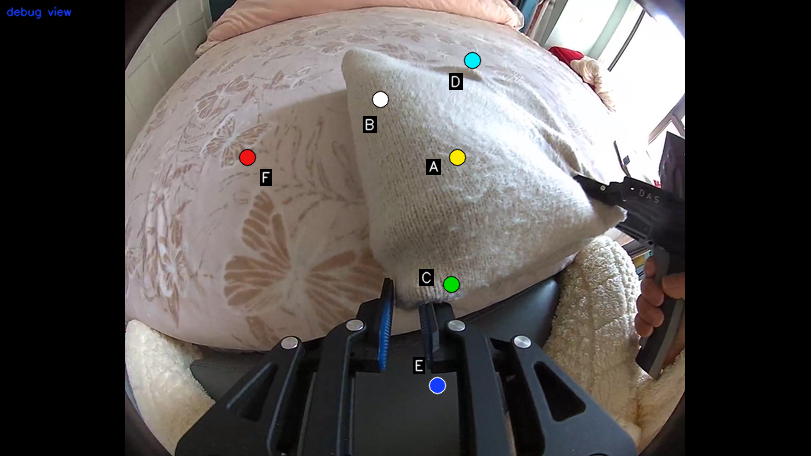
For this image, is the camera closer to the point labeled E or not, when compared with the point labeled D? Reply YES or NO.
YES
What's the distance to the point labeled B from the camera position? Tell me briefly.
12.7 cm or so.
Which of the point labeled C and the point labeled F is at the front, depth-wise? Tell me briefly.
The point labeled C, by the look of it.
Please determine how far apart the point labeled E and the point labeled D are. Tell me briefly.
About 54.3 cm.
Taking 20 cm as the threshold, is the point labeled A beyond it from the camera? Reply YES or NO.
NO
